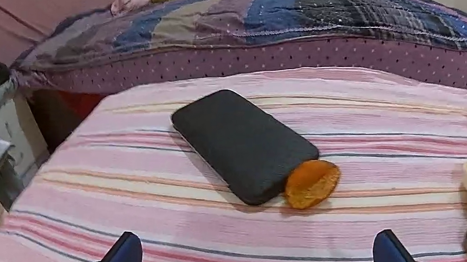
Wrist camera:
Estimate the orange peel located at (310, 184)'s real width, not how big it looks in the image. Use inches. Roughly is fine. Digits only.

2

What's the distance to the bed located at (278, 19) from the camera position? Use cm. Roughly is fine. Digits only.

76

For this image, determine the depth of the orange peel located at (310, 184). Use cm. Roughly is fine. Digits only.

20

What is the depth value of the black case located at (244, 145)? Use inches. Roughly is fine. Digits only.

10

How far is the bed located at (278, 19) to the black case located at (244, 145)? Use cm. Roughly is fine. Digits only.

64

